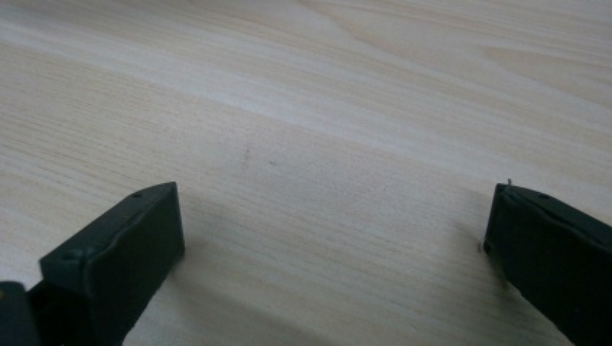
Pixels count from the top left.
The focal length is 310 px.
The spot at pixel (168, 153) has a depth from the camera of 115 mm.
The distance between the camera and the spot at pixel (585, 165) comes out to 113 mm.
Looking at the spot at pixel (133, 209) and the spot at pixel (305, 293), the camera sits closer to the spot at pixel (133, 209).
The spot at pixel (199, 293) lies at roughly 93 mm from the camera.
